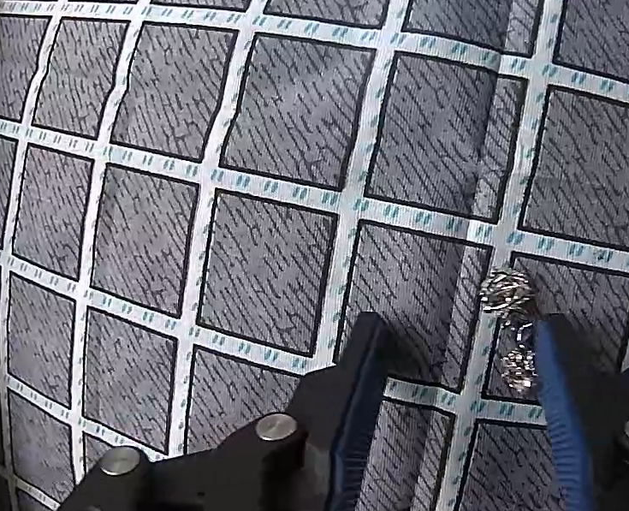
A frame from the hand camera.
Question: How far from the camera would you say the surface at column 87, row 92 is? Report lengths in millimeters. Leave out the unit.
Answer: 151

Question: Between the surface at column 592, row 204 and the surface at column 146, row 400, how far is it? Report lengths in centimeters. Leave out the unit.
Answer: 13.6

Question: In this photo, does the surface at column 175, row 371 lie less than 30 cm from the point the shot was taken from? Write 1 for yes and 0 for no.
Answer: 1

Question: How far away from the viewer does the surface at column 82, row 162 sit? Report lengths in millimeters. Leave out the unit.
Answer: 152

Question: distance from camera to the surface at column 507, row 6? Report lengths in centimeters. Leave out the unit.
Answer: 11.6

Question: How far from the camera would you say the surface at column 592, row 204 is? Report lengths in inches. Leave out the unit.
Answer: 4.5

